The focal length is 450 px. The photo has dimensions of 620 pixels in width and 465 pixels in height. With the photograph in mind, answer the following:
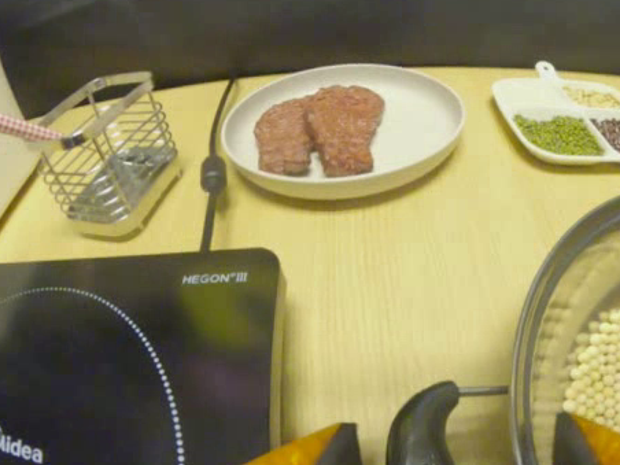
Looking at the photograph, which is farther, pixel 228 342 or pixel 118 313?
pixel 118 313

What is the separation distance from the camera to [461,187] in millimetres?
320

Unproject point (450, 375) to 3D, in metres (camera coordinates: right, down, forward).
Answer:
(0.071, 0.086, 0.212)

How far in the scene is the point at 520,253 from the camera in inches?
10.38

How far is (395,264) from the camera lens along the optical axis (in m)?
0.276

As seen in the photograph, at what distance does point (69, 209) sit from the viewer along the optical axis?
33.4cm

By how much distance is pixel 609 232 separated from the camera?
0.167 m

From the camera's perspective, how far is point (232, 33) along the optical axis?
483 millimetres

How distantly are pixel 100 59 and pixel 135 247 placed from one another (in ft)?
1.200

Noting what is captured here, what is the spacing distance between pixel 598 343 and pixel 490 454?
86 millimetres

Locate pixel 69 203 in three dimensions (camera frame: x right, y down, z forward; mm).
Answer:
(-209, -27, 334)

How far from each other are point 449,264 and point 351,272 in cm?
6.3

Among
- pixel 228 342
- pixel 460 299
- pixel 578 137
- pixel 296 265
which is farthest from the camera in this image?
pixel 578 137

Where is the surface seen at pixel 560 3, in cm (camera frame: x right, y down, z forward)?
(27.0, -31.8, 39.2)

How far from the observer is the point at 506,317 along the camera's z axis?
231mm

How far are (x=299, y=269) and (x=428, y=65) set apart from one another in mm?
360

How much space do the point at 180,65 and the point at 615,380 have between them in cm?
58.1

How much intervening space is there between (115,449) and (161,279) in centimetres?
10.1

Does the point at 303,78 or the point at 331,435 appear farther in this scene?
the point at 303,78

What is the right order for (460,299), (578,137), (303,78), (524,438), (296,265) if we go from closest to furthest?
(524,438) → (460,299) → (296,265) → (578,137) → (303,78)

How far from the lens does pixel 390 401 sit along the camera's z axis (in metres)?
0.208

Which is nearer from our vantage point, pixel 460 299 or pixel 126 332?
pixel 126 332

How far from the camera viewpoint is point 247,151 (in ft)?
1.234
